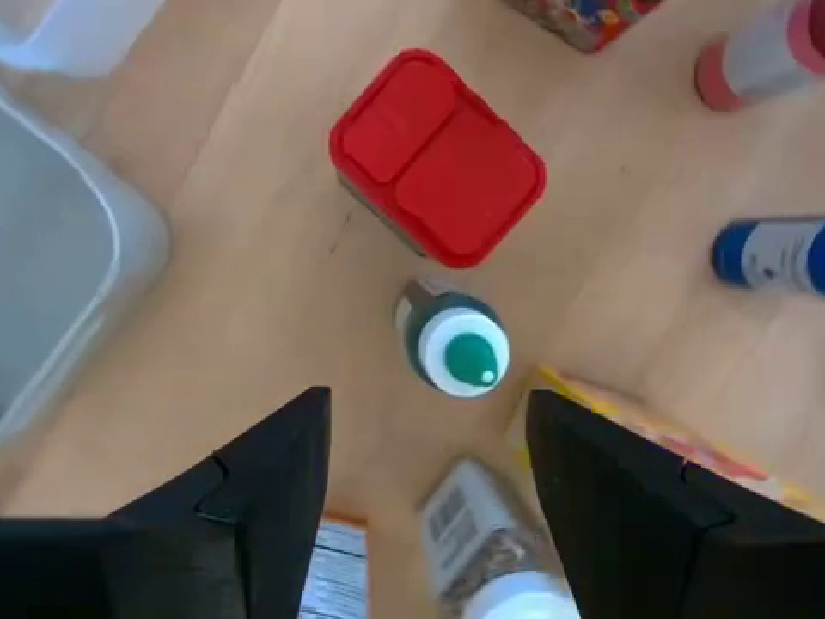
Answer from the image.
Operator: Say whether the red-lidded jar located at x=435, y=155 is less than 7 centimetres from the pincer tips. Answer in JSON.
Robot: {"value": false}
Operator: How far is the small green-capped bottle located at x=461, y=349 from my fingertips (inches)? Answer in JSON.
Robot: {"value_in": 2.5}
